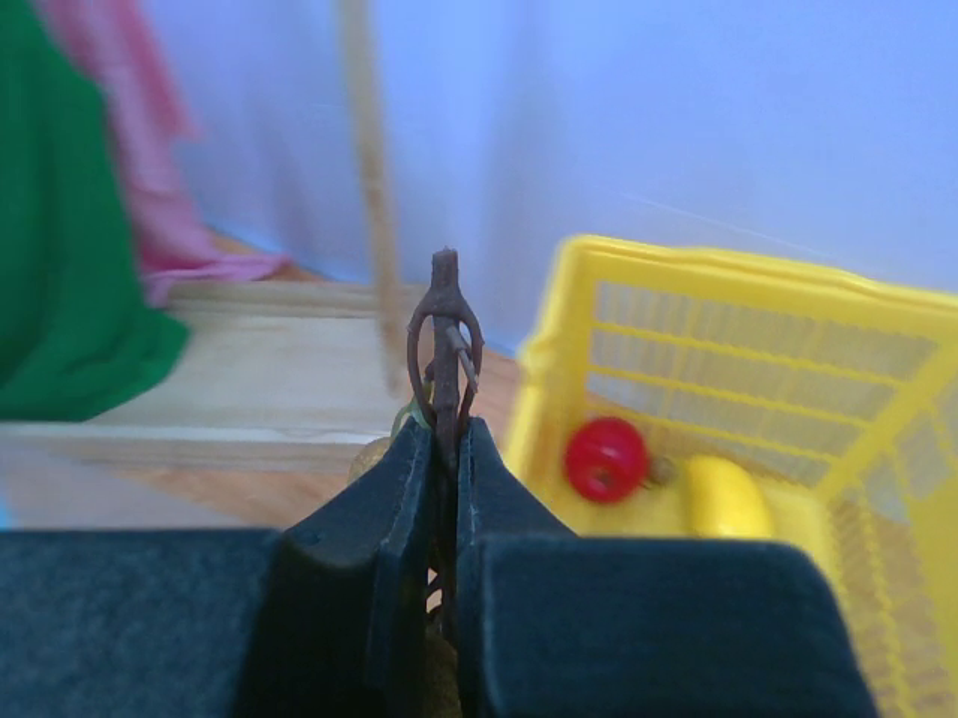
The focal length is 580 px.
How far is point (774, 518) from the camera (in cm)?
54.9
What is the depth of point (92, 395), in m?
0.639
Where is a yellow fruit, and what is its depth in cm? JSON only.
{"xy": [726, 501], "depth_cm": 50.0}
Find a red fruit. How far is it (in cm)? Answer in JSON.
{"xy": [606, 456], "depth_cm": 51.5}
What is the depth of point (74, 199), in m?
0.538
